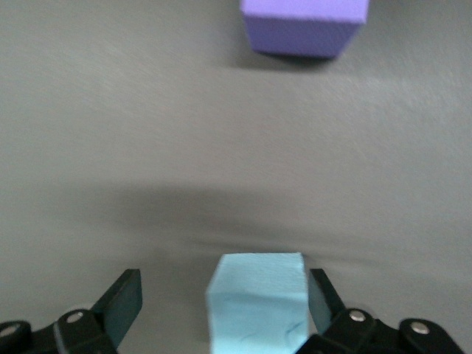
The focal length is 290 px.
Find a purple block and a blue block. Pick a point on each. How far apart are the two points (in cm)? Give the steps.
Purple block: pixel (304, 26), depth ≈ 15.2 cm
Blue block: pixel (256, 304), depth ≈ 16.3 cm
Gap in the image plane ≈ 15.6 cm
Depth gap = 16.3 − 15.2 = 1.1 cm
Straight-line distance = √(gap in the image plane² + depth gap²) = √(15.6² + 1.1²) = 15.6 cm
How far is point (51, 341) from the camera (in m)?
0.10
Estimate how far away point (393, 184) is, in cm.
20.0
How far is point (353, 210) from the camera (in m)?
0.21
